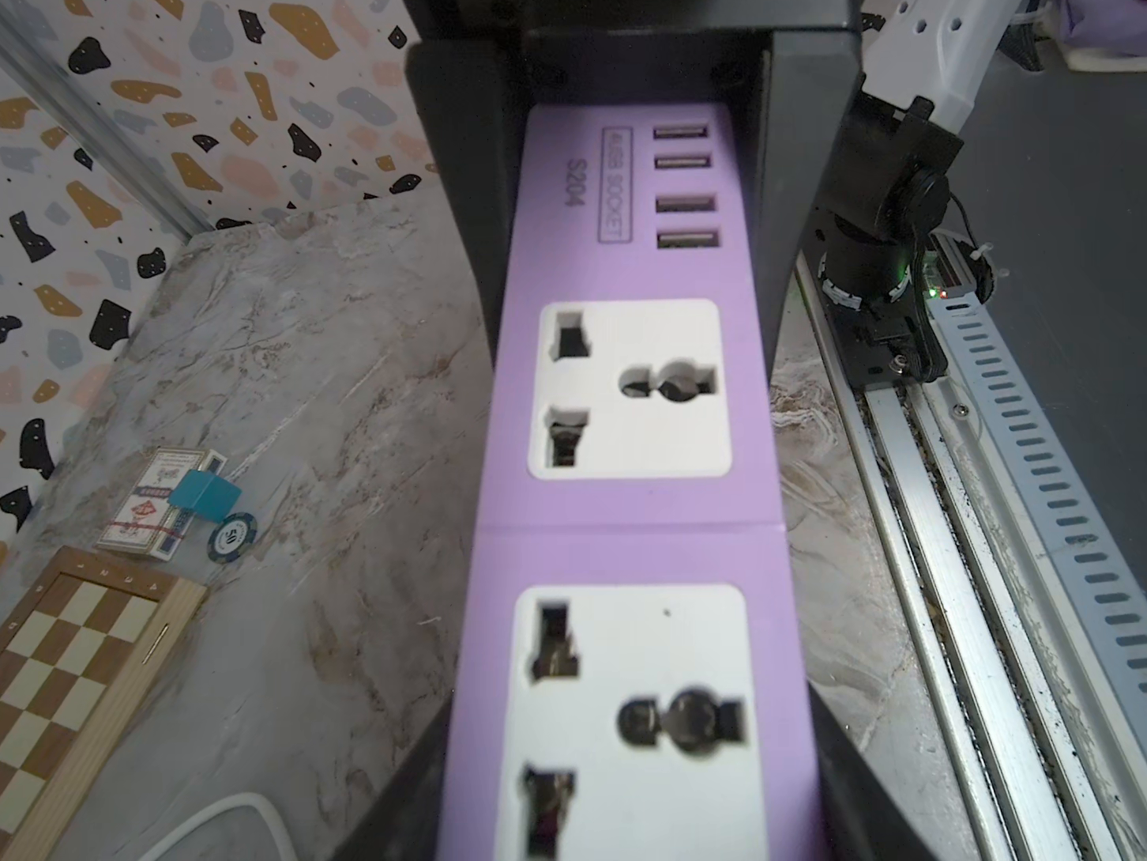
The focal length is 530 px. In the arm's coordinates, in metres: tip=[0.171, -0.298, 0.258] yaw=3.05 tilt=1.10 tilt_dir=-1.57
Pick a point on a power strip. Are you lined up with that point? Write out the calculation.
Power strip: pixel (631, 526)
Where the gripper would land, going straight down: (636, 707)
Offset right in the image: about 0.006 m
Offset up in the image: about 0.016 m
Image right, in the arm's axes = (cos(yaw), sin(yaw)) = (cos(3.05), sin(3.05)) = (-0.996, 0.091)
Image up, in the arm's axes = (-sin(yaw), cos(yaw)) = (-0.091, -0.996)
Move = offset right * image right + offset up * image up = 0.006 * (-0.996, 0.091) + 0.016 * (-0.091, -0.996) = (-0.007, -0.015) m
Target = tip + move = (0.171, -0.298) + (-0.007, -0.015) = (0.164, -0.313) m
Length of the move = sqrt((-0.007)^2 + (-0.015)^2) = 0.017 m
Lined up (within 0.02 m)? 0.017 < 0.02, so yes
